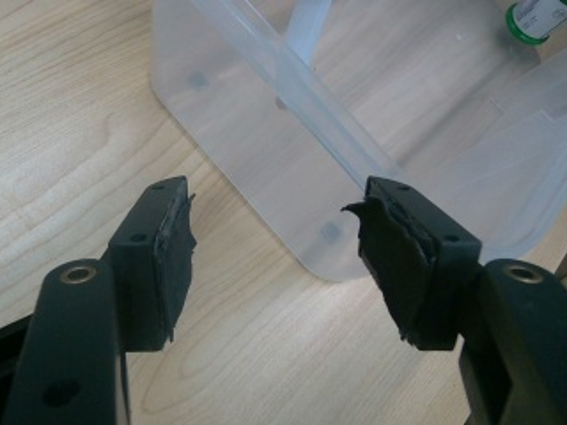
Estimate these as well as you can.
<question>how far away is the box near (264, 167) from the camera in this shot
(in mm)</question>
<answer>183mm</answer>
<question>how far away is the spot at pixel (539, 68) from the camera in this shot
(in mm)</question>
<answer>327mm</answer>
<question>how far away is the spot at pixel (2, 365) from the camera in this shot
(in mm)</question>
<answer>62mm</answer>
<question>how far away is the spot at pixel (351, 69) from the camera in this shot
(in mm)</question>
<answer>273mm</answer>
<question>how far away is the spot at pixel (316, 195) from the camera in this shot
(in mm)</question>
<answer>171mm</answer>
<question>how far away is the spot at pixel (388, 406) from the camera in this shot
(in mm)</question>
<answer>212mm</answer>
